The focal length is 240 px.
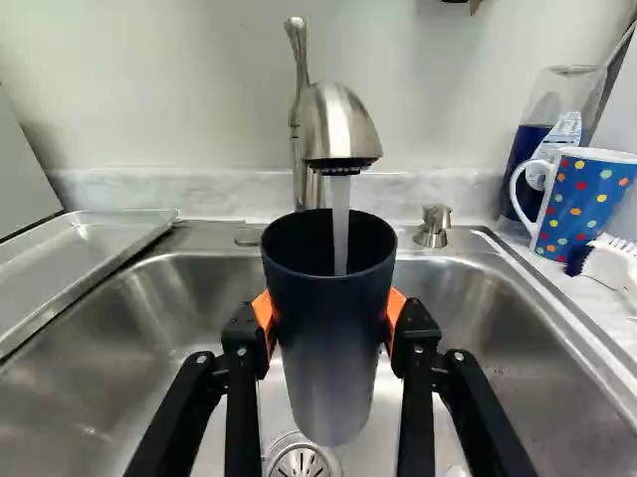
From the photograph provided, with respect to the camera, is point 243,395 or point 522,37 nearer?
point 243,395

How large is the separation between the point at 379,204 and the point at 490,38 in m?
0.285

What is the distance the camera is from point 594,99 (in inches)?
13.09

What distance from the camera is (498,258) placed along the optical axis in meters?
0.342

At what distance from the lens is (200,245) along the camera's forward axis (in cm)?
38.8

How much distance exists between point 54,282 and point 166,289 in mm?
129

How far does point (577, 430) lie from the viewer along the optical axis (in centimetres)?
19.8

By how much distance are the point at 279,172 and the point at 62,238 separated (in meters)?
0.408

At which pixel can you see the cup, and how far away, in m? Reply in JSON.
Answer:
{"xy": [334, 328], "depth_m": 0.111}

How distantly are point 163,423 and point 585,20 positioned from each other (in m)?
0.617

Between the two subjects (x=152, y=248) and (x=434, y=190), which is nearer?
(x=152, y=248)

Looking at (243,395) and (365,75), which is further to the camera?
(365,75)

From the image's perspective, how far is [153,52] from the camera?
0.362 meters

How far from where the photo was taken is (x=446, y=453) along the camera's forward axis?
1.029 feet

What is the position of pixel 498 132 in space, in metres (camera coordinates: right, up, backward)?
(0.289, 0.197, -0.397)

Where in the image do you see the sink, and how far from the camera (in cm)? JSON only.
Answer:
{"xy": [129, 337], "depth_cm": 33.1}

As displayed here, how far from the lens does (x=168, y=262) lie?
367mm

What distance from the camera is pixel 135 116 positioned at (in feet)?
1.348

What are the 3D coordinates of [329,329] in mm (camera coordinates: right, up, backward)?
(1, -38, -111)

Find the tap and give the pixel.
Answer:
(338,125)
